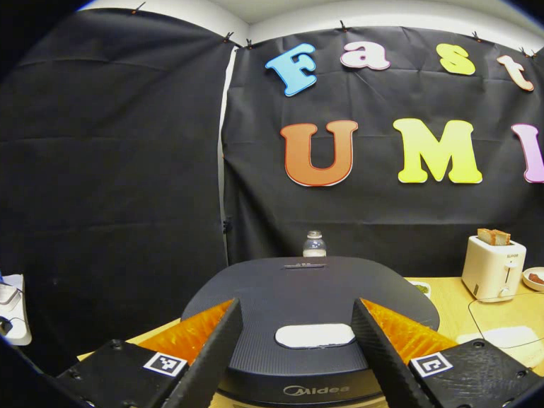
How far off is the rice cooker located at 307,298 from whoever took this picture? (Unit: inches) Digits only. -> 7.1
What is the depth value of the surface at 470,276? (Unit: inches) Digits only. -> 16.1
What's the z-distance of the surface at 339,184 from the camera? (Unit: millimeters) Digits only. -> 785
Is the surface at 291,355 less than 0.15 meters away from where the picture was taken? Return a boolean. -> true
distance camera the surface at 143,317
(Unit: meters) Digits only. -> 0.694
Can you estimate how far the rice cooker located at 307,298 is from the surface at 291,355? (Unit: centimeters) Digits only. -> 7.8
